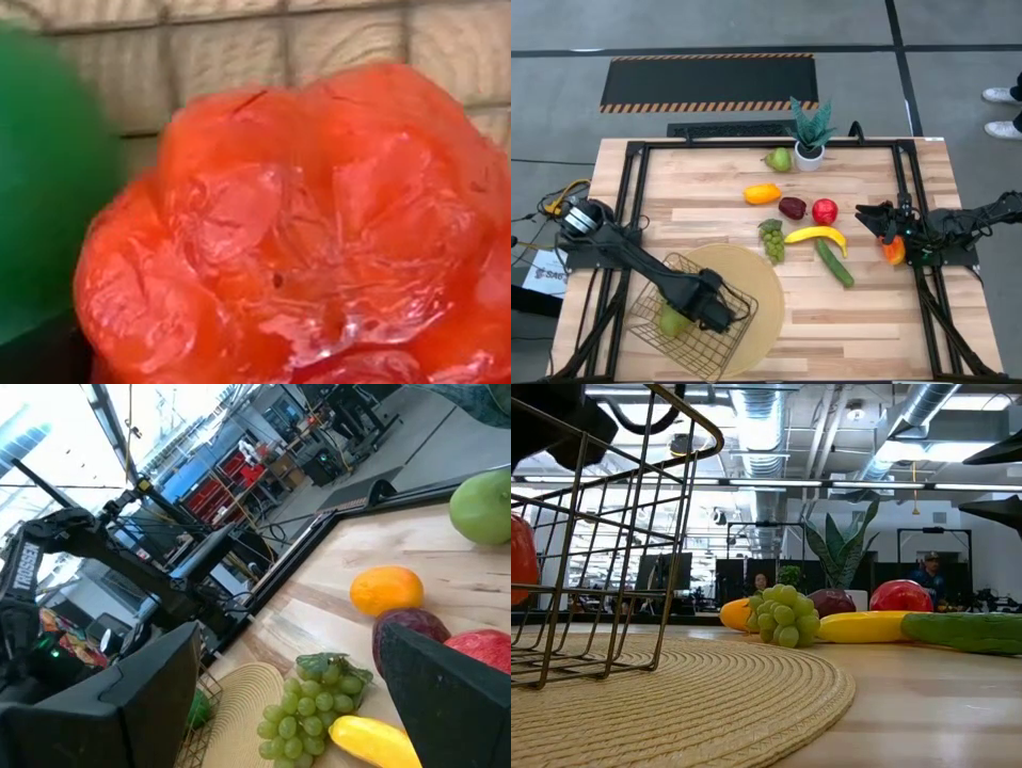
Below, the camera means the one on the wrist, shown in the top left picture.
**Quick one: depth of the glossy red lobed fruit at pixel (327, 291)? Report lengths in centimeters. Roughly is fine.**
7 cm

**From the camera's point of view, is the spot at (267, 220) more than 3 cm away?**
yep

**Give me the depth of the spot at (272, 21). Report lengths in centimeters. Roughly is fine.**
15 cm

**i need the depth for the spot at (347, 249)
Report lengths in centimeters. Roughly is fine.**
7 cm

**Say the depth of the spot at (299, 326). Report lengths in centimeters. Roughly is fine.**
7 cm

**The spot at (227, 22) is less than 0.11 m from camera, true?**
nope

